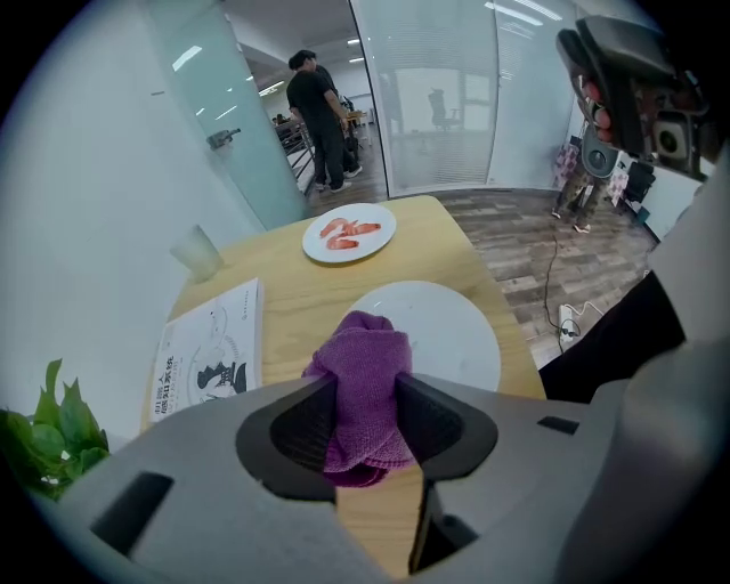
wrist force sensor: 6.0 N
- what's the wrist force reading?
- 6.0 N
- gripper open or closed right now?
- It's closed around a bunched purple cloth.
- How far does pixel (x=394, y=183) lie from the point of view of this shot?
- About 162.1 centimetres
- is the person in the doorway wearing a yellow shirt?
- No, the shirt is black.
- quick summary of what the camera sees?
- A gripper holds a purple cloth over a wooden table with two white plates, a book and a cup, with people and glass walls in the background.
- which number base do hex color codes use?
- Base 16
